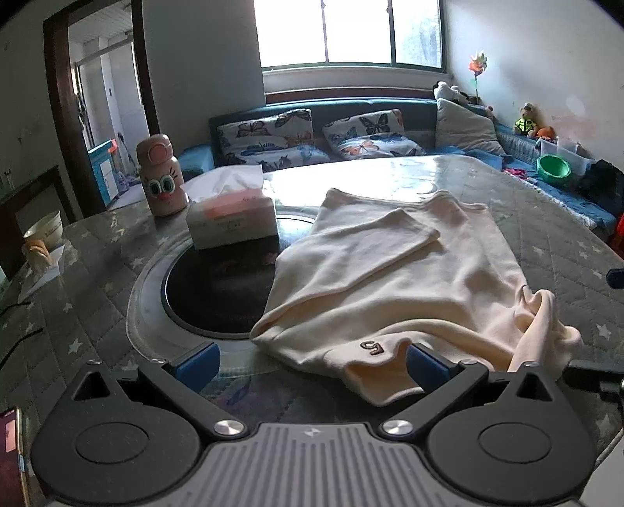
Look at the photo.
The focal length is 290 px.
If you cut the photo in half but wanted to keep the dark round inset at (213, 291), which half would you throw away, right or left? right
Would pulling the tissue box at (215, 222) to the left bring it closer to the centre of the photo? no
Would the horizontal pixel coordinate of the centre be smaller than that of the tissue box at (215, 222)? no
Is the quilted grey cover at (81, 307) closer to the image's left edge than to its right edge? yes
